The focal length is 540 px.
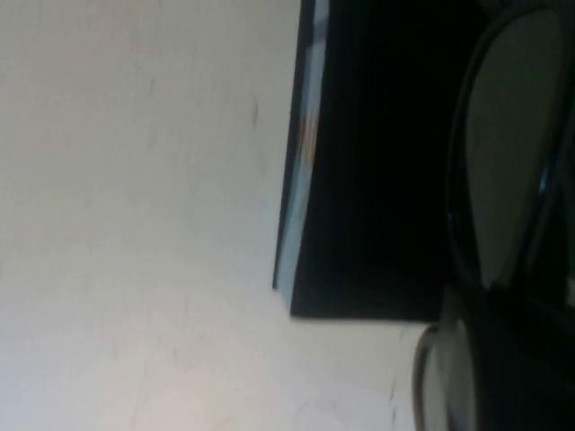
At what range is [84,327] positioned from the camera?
231mm

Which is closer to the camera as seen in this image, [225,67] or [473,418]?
[473,418]

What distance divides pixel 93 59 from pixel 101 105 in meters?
0.017

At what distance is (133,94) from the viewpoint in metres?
0.218

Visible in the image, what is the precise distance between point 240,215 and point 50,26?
0.337 ft

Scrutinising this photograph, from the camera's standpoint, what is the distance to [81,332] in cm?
23.1

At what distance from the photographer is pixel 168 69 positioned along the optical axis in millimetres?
219

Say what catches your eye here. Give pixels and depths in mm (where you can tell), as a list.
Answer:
- black case (378, 180): 210 mm
- tinted lens (512, 153)

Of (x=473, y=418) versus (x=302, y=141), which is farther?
(x=302, y=141)

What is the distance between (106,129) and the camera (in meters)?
0.219

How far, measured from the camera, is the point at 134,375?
23.8 centimetres

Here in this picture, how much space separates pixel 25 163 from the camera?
0.709 feet

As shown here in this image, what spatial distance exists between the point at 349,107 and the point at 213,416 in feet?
0.488

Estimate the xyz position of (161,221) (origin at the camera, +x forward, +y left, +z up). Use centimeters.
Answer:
(22.8, 5.2, 0.2)

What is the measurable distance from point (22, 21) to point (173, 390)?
0.162 meters

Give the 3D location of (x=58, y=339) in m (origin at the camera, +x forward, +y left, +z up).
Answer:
(0.230, 0.095, -0.047)

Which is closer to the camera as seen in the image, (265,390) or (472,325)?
(472,325)

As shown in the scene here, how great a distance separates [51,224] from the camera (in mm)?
222
